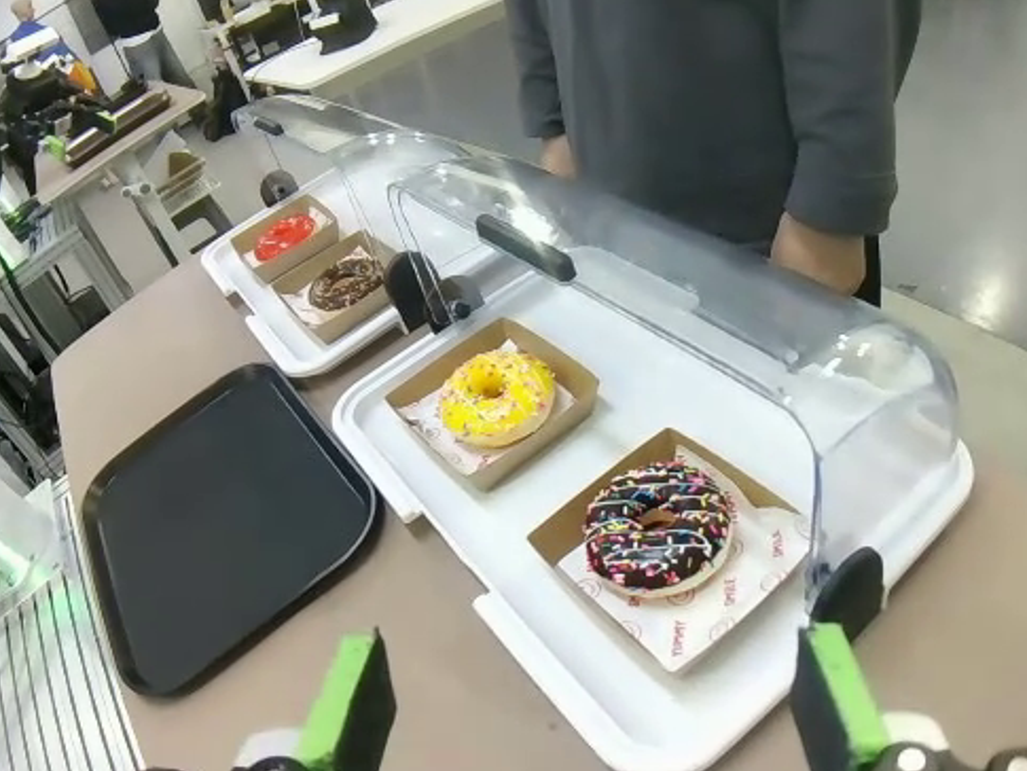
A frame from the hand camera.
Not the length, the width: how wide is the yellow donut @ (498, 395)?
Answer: 3.6 in
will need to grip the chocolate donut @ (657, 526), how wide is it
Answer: 3.5 in
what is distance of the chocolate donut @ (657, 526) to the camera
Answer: 17.9 in
